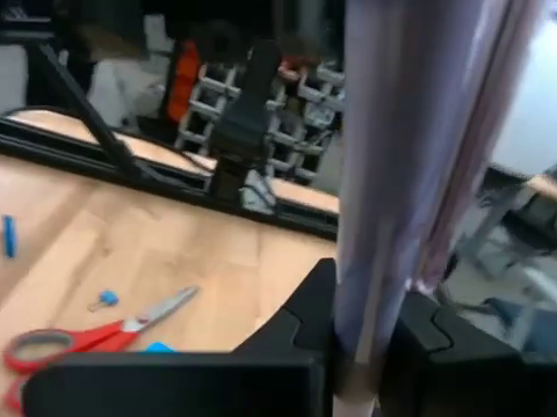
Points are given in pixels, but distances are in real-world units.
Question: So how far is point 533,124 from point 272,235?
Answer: 38.0 centimeters.

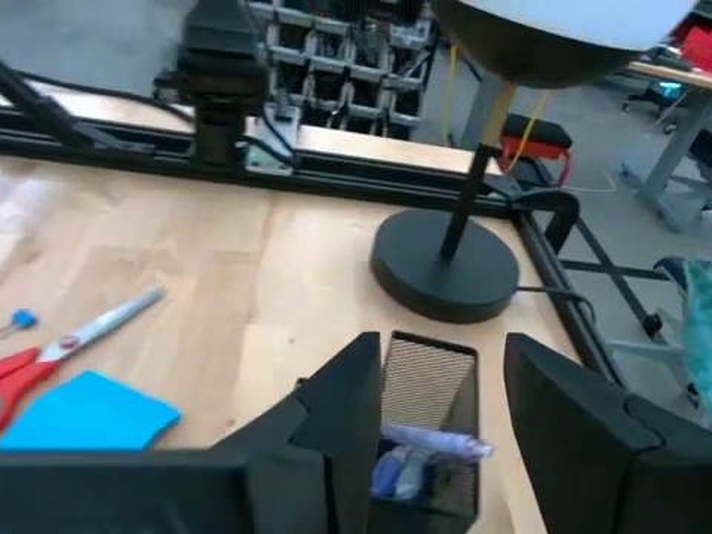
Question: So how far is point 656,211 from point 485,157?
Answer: 264.5 centimeters.

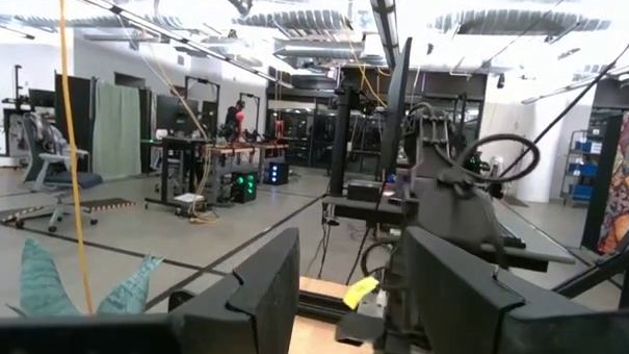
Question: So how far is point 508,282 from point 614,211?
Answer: 459.7 centimeters.

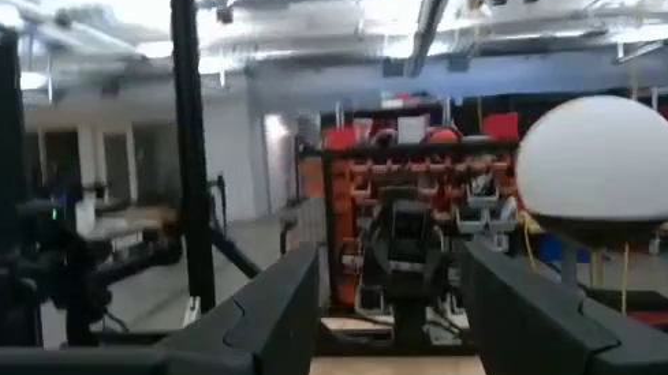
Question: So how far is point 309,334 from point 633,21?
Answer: 566.8 centimeters.

